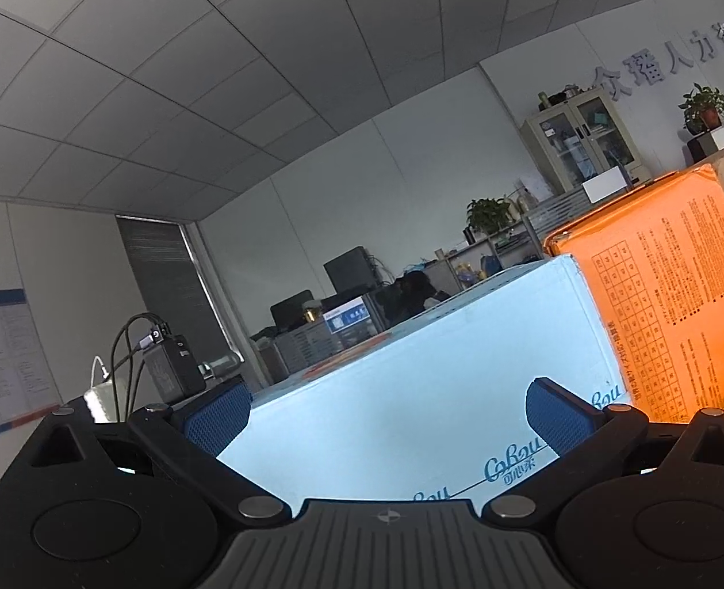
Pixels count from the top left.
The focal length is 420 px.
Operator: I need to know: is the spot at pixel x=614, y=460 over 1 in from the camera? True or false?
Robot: true
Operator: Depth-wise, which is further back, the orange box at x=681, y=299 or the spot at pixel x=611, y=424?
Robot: the orange box at x=681, y=299
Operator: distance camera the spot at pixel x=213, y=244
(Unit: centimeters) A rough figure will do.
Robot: about 437 cm
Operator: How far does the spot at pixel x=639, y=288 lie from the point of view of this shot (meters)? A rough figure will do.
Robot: about 0.35 m
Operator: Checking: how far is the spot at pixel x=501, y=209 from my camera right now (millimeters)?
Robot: about 3464 mm
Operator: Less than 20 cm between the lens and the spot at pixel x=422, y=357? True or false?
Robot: false
